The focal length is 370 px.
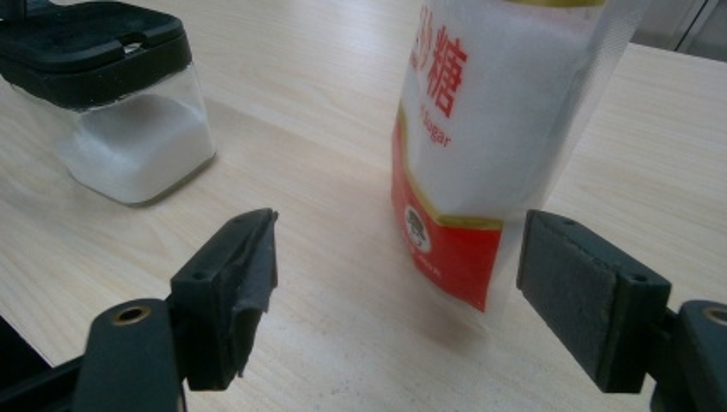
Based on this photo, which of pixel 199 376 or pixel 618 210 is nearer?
pixel 199 376

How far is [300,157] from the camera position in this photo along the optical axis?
26.0cm

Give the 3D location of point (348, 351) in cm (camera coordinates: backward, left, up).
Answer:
(-16.2, 0.6, -6.3)

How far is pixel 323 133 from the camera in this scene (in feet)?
0.924

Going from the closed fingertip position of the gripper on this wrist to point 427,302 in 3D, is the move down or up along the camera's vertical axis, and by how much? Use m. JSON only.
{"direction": "down", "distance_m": 0.040}

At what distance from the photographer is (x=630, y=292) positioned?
65mm

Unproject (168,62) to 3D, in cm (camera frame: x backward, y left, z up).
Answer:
(-18.9, 9.9, 7.3)

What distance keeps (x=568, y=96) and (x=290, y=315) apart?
0.141 m

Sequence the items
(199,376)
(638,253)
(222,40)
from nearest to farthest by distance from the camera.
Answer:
(199,376) < (638,253) < (222,40)

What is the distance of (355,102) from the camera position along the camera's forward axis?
31.7cm

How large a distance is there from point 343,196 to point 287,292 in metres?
0.073

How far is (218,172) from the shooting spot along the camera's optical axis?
24.6 centimetres

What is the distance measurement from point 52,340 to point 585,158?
327 mm

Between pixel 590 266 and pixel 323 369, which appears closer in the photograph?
pixel 590 266

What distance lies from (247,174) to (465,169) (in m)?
0.166

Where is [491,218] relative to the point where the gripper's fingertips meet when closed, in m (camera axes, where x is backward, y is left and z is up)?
(-0.017, -0.036, 0.002)

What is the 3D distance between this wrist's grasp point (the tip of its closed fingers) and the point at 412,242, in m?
0.063

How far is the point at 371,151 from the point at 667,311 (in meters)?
0.213

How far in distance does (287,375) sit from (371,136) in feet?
0.585

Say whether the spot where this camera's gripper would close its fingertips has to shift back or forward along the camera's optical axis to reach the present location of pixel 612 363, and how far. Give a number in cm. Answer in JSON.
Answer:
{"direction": "back", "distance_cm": 4.4}

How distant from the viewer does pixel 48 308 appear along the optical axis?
17.5 centimetres

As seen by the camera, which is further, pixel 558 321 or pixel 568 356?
pixel 568 356

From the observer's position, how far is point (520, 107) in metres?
0.099

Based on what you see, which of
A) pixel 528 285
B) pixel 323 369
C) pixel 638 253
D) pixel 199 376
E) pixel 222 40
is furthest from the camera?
pixel 222 40

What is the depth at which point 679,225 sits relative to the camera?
0.220 meters

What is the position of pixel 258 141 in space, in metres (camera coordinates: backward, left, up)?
(-0.273, 0.077, 0.047)

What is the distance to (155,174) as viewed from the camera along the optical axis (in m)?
0.212
